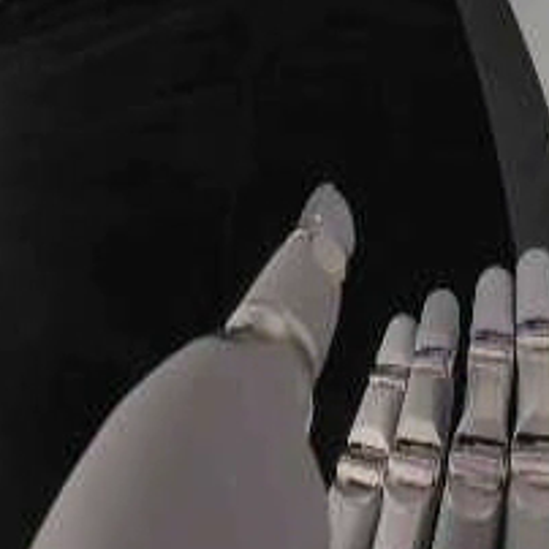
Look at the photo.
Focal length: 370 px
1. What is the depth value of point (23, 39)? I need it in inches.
50.8 in
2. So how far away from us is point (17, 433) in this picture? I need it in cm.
58.0 cm
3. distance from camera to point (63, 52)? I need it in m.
1.140 m
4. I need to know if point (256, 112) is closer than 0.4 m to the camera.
no
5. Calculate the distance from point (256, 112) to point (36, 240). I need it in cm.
56.1 cm
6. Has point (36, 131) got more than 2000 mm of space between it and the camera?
no
